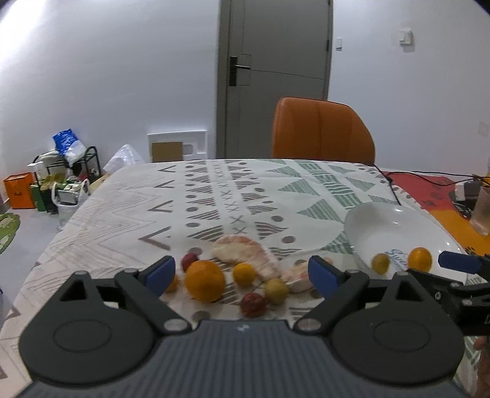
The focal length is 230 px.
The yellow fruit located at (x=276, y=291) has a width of 2.3 cm.
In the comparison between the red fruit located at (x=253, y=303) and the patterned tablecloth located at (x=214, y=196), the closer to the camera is the red fruit.
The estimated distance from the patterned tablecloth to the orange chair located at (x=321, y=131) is 62.9 cm.
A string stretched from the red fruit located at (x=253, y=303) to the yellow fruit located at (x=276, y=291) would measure 2.6 cm.
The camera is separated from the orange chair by 83.3 cm.
